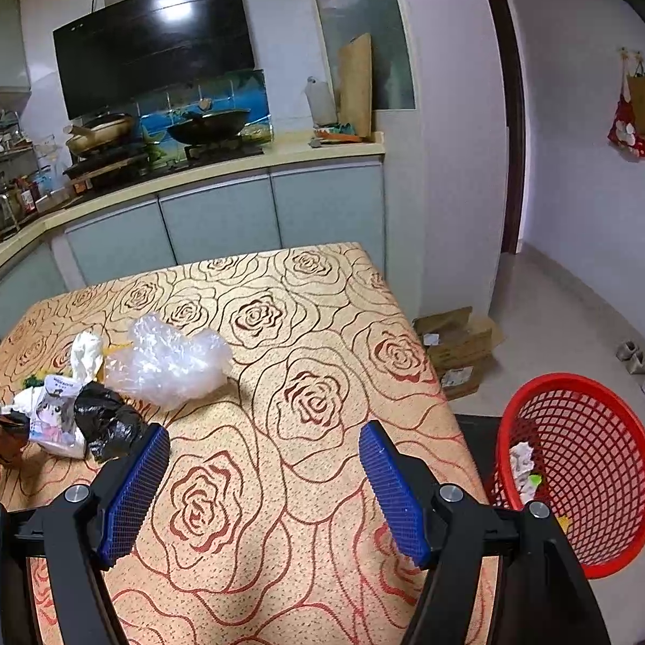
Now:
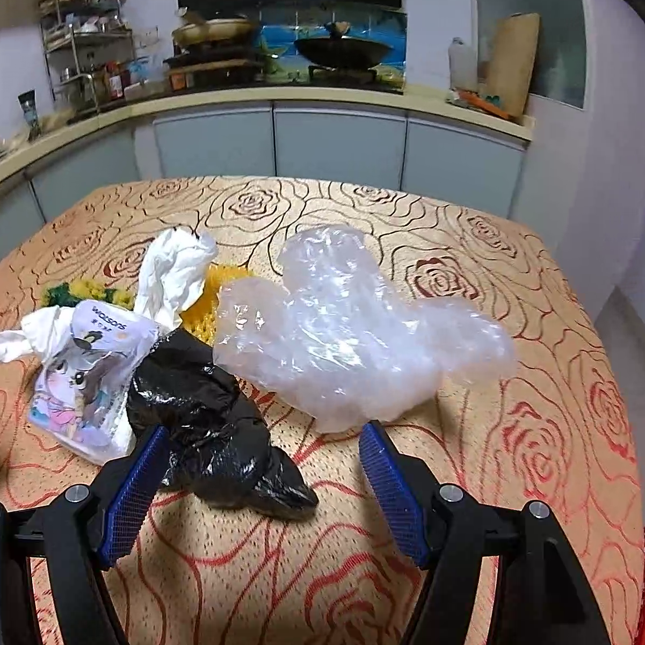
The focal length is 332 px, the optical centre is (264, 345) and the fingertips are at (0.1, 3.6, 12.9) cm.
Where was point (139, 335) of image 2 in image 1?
[78, 387]
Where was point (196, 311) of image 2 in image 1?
[102, 372]
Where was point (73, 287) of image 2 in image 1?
[38, 376]
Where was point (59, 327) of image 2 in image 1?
[36, 396]
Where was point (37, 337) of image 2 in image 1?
[25, 404]
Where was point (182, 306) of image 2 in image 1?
[94, 371]
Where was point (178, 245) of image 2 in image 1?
[84, 340]
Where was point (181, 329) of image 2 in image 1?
[92, 381]
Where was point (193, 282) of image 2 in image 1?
[96, 357]
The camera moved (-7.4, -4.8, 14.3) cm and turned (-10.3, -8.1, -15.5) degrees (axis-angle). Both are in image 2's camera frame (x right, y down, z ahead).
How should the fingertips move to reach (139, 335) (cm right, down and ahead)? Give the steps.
In image 1: (78, 387)
Lens distortion: significant, but it mostly cancels in the depth
Without the rotation = (78, 387) rotated by (10.3, 8.1, 15.5) degrees = (138, 285)
Disparity in y = 285 - 335 = -50 px
Pixels from centre = 285 - 345 = -60 px
Depth = (focal length * move down - pixels from centre * move ahead) / disparity = (332 * (-4.8) - (-60) * 14.3) / (-50) = (-1593.6 - (-858)) / (-50) = -735.6 / (-50) = 14.7 cm
Right of the camera ~ -5.8 cm
Down from the camera ~ -0.4 cm
From the fingertips = (right, down, depth) - fingertips = (-5.8, -0.4, 14.7) - (0.1, 3.6, 12.9) = (-5.9, -4.0, 1.8) cm
If I closed now, would that point be between the fingertips? no
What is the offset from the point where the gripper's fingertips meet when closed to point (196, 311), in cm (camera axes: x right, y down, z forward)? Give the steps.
In image 1: (102, 372)
Lens distortion: too large to triangulate
Depth ~ 16.9 cm
Right of the camera = (x - centre x) * depth / focal length = (196 - 264) * 16.9 / 332 = -3.5 cm
Down from the camera = (y - centre y) * depth / focal length = (311 - 345) * 16.9 / 332 = -1.7 cm
From the fingertips = (right, down, depth) - fingertips = (-3.5, -1.7, 16.9) - (0.1, 3.6, 12.9) = (-3.6, -5.3, 4.0) cm
If I closed now, would that point be between the fingertips? no
